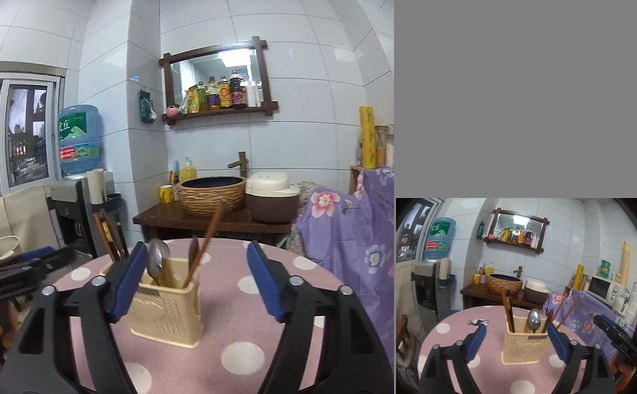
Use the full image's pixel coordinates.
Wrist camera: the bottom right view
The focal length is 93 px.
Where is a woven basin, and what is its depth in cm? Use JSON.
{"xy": [504, 285], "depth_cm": 80.0}
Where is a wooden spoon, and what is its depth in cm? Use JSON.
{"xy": [549, 318], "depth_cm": 27.0}
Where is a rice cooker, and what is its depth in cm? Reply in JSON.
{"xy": [536, 291], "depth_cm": 76.8}
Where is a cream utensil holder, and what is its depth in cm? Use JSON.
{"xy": [525, 347], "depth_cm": 21.9}
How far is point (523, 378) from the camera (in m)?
0.21
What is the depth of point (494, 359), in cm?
25.8
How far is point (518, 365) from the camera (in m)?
0.25
